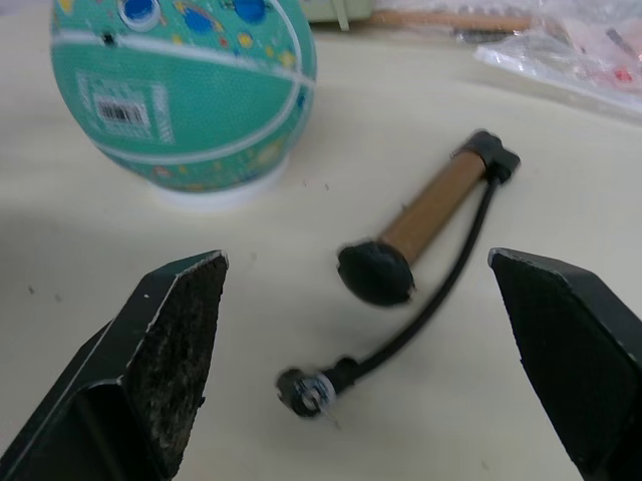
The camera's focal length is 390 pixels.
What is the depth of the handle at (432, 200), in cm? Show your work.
Actual size: about 2.4 cm
Edges: (422, 191), (450, 216)
Apparent size = sqrt((450 - 422)^2 + (216 - 191)^2) = 38 px
Distance from the camera = focal length * actual size / apparent size = 390 * 2.4 / 38 = 24.6 cm
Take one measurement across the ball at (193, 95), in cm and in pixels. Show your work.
Actual size: about 15.1 cm
Edges: (62, 95), (312, 95)
Apparent size = 312 - 62 = 250 px
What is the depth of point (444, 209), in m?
0.250
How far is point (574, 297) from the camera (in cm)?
6.9
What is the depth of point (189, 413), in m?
0.074
